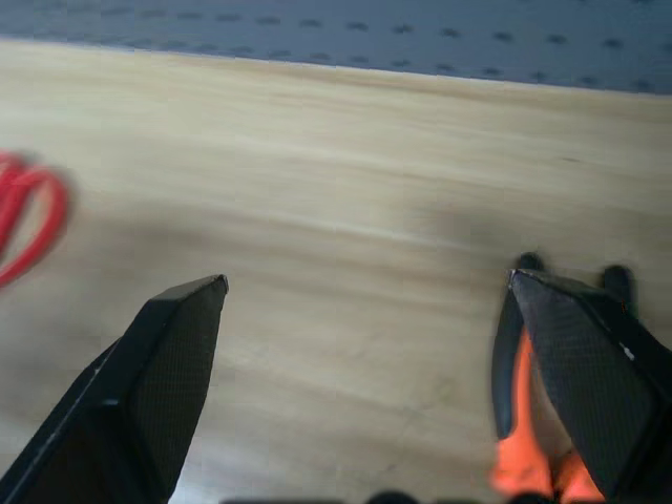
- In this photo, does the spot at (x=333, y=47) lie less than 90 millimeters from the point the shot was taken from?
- No.
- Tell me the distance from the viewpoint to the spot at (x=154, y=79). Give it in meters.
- Approximately 0.257 meters.
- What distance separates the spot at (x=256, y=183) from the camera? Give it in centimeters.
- Approximately 22.9 centimeters.
